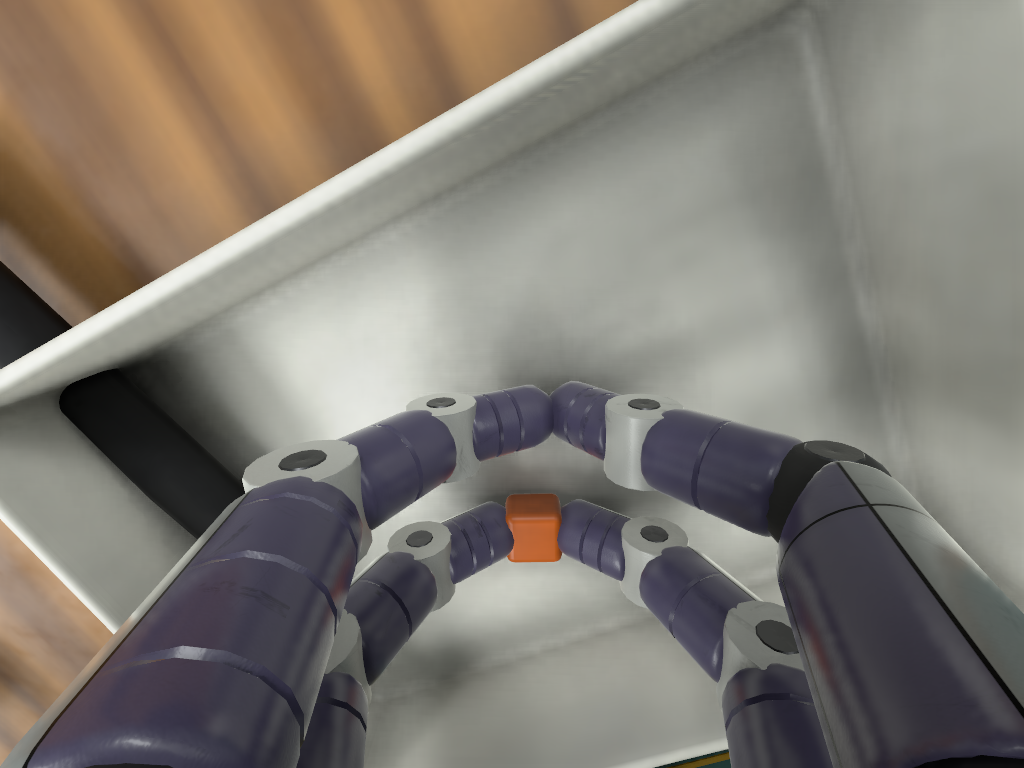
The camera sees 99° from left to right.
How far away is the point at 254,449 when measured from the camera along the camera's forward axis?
0.692 feet

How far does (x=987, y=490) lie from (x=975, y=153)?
0.394 feet

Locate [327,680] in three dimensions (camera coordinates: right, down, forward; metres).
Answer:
(-0.050, 0.081, 0.118)

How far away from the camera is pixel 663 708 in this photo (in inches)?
7.38

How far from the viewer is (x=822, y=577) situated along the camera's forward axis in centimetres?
7.4

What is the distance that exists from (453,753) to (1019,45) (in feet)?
1.02

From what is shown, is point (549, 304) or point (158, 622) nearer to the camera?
point (158, 622)

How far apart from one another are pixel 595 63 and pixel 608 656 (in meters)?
0.24

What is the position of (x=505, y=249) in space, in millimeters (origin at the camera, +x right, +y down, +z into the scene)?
(-3, -54, 176)

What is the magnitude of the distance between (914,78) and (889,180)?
1.21 inches

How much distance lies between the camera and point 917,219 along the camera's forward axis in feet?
0.45

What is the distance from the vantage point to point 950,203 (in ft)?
0.41

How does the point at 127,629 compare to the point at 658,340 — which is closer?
the point at 127,629

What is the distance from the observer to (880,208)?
15.1 centimetres

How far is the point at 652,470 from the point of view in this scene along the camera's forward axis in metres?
0.13

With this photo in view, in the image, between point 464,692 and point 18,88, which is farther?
point 464,692

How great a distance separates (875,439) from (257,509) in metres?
0.24

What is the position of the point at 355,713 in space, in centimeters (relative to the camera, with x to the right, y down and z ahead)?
(-4.2, 8.9, 11.7)

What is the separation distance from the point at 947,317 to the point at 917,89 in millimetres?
71

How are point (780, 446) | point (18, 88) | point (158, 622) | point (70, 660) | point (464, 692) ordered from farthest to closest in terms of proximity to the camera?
point (70, 660) → point (464, 692) → point (18, 88) → point (780, 446) → point (158, 622)

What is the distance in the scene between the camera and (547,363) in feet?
0.62

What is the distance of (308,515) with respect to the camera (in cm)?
9.2

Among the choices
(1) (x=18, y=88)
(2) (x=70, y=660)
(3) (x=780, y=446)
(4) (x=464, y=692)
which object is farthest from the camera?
(2) (x=70, y=660)
